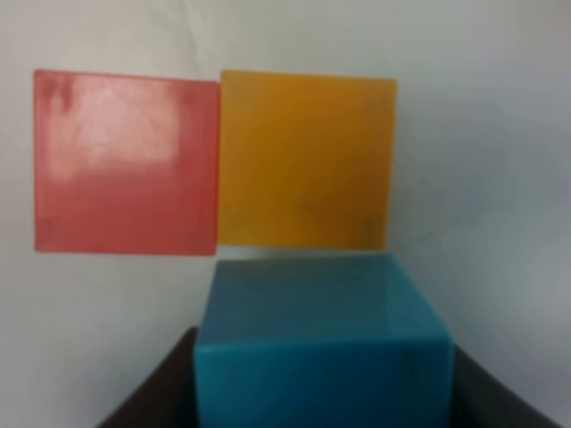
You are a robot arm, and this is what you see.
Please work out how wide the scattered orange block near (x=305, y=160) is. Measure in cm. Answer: About 4.0 cm.
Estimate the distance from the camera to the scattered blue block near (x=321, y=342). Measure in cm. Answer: About 8.9 cm.
